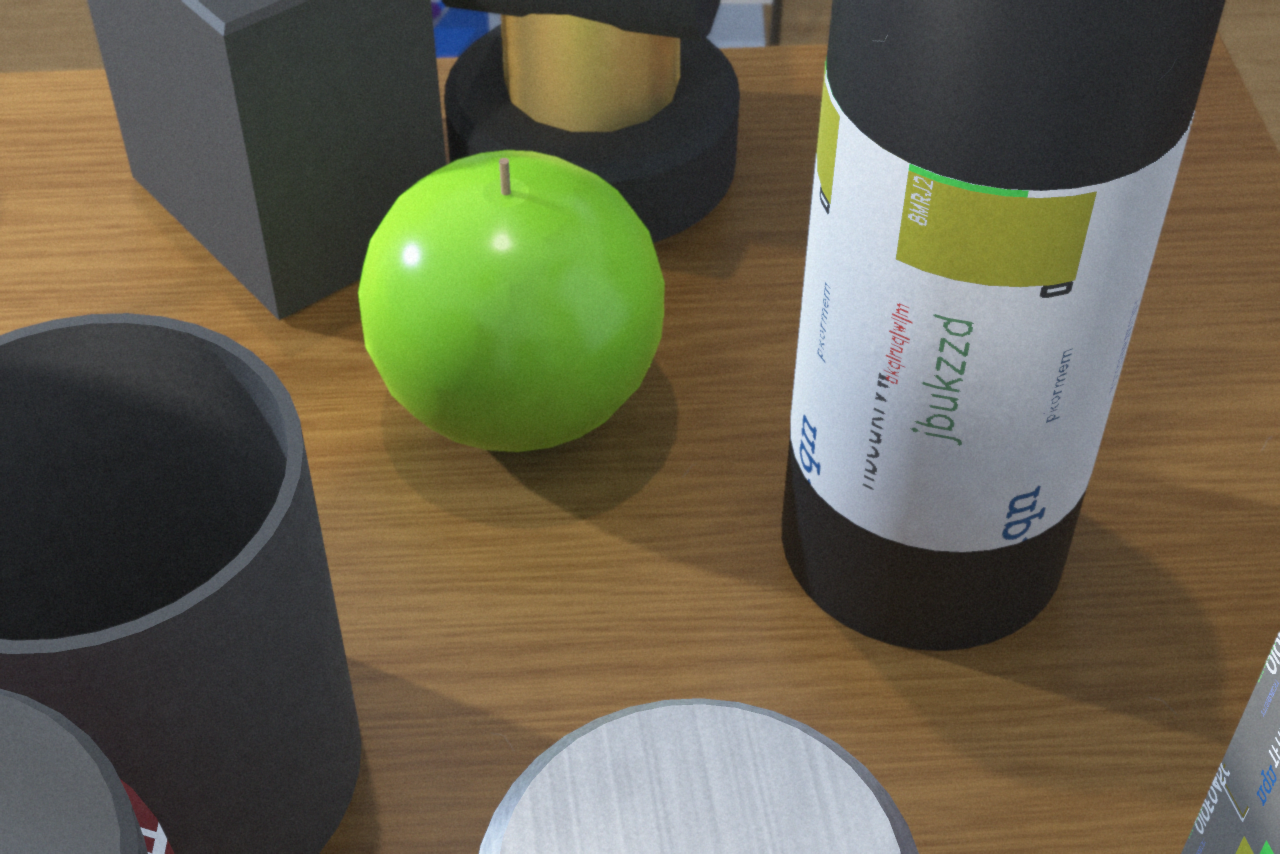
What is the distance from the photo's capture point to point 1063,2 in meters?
0.316

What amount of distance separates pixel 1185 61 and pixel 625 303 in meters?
0.168

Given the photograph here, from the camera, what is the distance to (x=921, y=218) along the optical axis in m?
0.357

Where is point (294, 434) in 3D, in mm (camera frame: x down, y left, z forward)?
(2, 70, 358)

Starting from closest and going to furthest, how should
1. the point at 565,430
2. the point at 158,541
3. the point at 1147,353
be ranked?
1. the point at 158,541
2. the point at 565,430
3. the point at 1147,353

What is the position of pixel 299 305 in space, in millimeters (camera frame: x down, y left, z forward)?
(-37, 102, 535)

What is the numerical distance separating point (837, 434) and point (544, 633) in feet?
0.315

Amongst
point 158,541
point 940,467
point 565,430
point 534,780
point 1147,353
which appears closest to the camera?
point 534,780

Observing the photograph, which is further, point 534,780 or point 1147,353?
point 1147,353

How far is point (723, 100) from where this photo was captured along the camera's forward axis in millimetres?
554

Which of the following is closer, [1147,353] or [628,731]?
[628,731]

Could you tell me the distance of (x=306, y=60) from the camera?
0.482 metres

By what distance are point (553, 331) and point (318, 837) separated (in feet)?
0.443

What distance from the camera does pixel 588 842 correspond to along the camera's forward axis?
29.1 cm

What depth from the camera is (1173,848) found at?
415mm

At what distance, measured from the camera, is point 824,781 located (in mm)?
299

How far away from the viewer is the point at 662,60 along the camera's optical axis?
0.537m

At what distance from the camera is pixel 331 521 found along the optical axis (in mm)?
482

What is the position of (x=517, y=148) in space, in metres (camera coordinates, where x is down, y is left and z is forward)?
(-0.084, 0.037, 0.537)

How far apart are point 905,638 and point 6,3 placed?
6.669 ft

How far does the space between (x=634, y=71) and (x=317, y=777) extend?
0.783 feet

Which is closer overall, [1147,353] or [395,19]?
[395,19]

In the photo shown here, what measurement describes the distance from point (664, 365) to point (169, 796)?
21.3 cm
